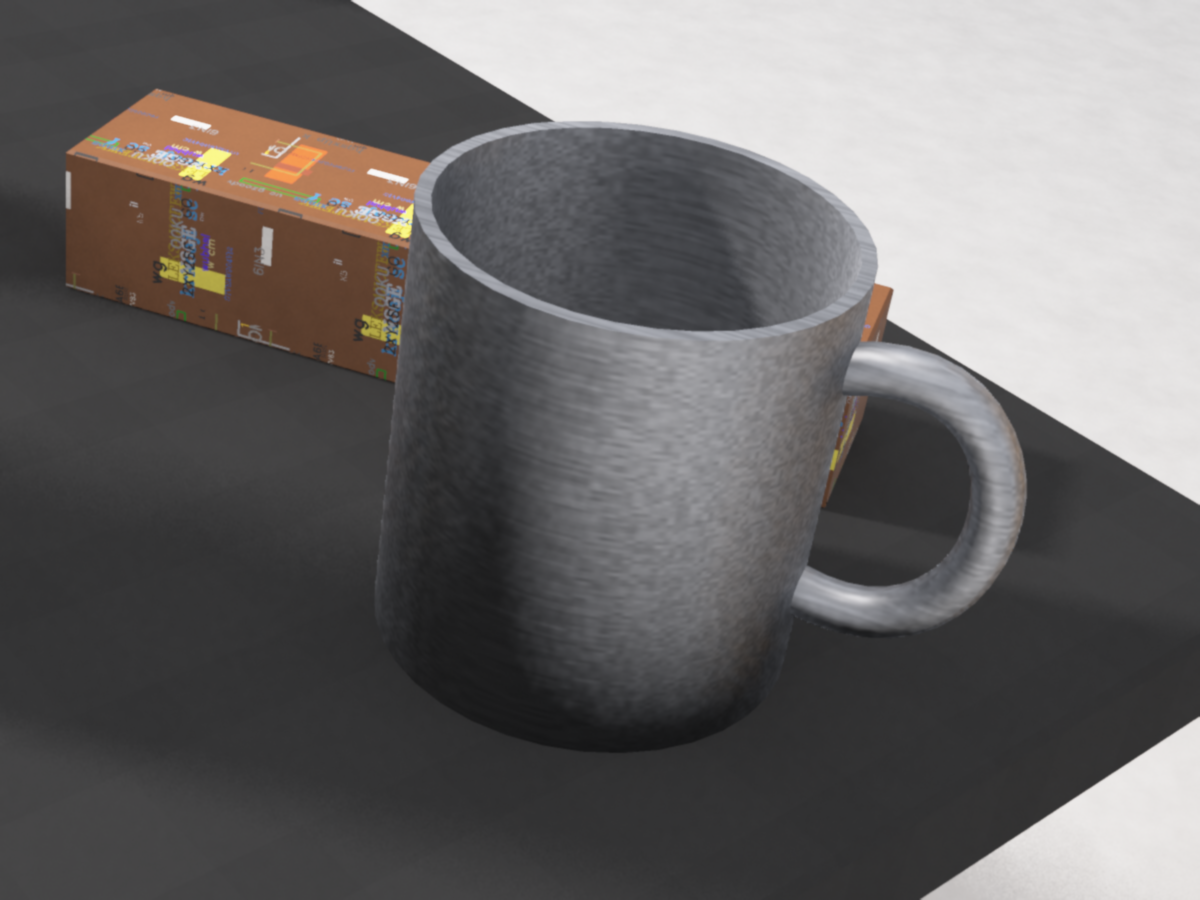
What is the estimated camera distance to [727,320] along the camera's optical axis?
0.419 meters

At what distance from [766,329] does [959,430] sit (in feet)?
0.149

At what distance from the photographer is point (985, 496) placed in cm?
37.0

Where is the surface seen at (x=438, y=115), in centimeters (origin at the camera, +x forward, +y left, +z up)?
(61.4, 4.8, 10.0)

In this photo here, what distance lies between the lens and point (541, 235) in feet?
1.351

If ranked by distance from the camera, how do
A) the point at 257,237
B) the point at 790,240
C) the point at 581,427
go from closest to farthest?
the point at 581,427, the point at 790,240, the point at 257,237

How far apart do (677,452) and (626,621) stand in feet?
0.121

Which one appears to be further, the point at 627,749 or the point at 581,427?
the point at 627,749

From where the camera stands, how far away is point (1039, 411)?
51.5 cm

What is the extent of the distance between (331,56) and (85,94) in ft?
0.271

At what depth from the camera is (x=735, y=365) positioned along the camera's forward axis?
0.342 metres

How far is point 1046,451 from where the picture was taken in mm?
499

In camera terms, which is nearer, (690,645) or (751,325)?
(690,645)

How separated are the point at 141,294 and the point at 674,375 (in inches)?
7.76

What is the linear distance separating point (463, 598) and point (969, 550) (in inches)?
3.66

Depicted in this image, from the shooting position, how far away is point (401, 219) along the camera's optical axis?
18.63 inches

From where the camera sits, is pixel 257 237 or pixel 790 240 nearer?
pixel 790 240

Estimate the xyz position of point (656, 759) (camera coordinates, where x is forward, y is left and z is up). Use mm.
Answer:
(385, -11, -58)

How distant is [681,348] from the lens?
0.338 m

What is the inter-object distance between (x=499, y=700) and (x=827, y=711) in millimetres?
67

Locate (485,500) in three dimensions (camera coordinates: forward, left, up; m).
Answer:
(0.362, 0.020, -0.009)

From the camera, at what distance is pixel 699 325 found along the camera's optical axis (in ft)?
1.388

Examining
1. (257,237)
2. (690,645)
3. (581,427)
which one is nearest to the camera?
(581,427)
